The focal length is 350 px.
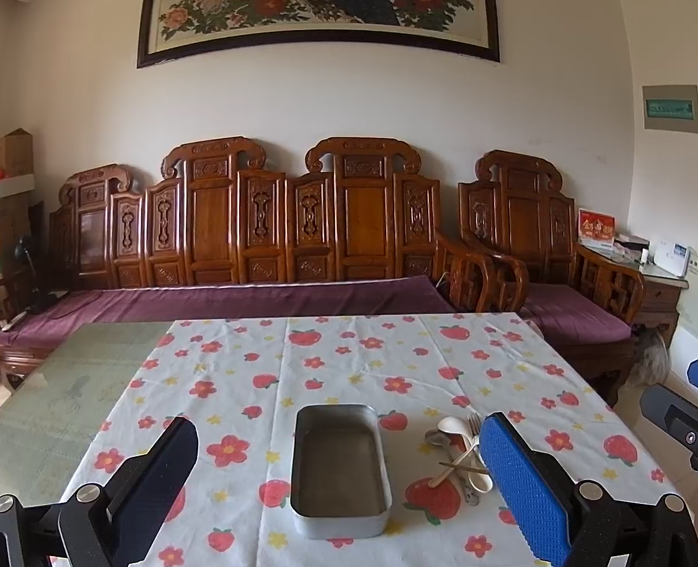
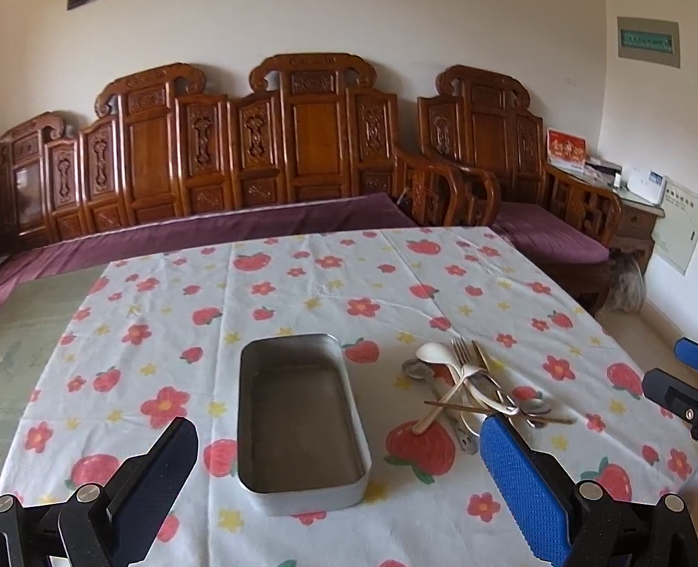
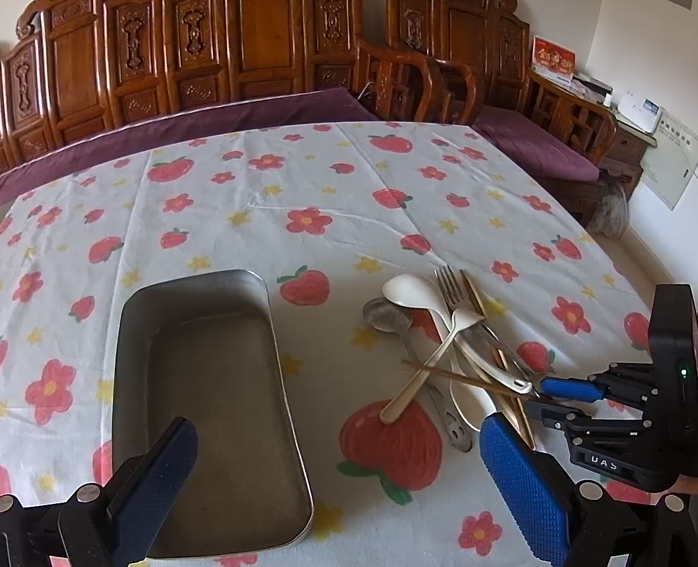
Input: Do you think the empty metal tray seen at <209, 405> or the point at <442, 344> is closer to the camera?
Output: the empty metal tray seen at <209, 405>
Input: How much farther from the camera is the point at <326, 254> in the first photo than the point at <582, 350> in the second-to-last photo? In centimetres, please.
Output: 106.9 centimetres
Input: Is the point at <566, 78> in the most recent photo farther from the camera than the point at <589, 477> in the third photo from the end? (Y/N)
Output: Y
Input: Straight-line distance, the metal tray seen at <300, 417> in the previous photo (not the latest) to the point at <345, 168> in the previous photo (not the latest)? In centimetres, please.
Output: roughly 120.7 centimetres
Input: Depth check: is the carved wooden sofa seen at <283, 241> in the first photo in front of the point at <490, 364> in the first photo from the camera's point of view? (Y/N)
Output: N
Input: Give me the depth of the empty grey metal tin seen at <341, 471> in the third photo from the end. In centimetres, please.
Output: roughly 45.1 centimetres
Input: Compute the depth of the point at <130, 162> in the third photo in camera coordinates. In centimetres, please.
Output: roughly 52.2 centimetres
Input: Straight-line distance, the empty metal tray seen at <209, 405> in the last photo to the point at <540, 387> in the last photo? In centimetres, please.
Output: roughly 28.6 centimetres
